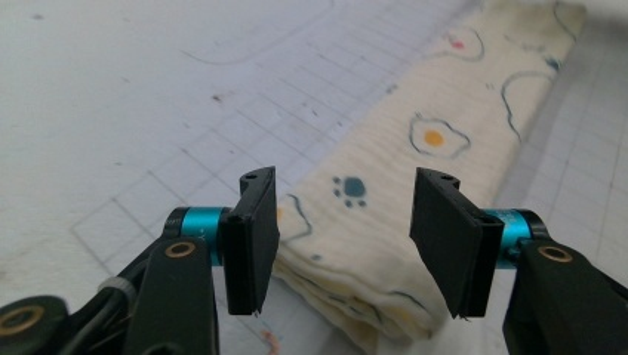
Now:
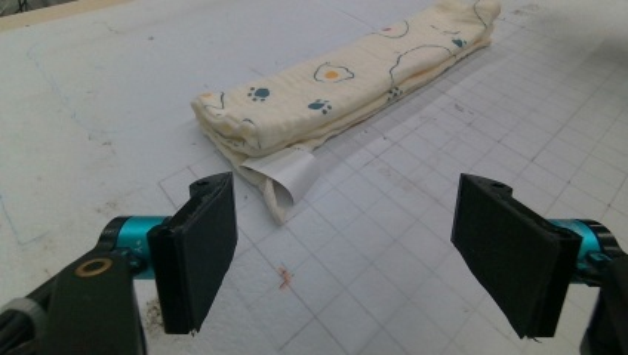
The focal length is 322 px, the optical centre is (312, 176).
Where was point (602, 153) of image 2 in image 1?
[586, 123]
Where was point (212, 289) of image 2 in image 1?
on the gripper
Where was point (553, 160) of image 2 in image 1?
[543, 137]
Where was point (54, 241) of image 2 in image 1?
out of view
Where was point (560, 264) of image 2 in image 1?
on the gripper
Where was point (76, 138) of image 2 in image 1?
out of view
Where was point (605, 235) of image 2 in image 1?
on the gripper
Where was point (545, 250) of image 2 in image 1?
on the gripper
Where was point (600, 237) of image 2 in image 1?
on the gripper
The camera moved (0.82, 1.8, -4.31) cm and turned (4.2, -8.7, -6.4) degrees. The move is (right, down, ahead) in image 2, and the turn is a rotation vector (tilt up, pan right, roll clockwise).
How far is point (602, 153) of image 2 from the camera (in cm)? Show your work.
In image 1: (586, 123)
Lens distortion: small
Without the rotation = (586, 123) rotated by (-4.2, 8.7, 6.4) degrees = (685, 179)
Disparity in x = 685 − 602 = 83 px
Pixels from centre = 685 − 312 = 373 px
Depth = (focal length × move right − pixels from centre × move ahead) / disparity = (322 × 0.82 − 373 × (-4.31)) / 83 = (264.04 − (-1607.63)) / 83 = 1871.67 / 83 = 22.6 cm
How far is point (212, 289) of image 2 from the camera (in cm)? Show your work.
In image 1: it moves with the camera, so can't triangulate
Estimated depth ≈ 8.1 cm
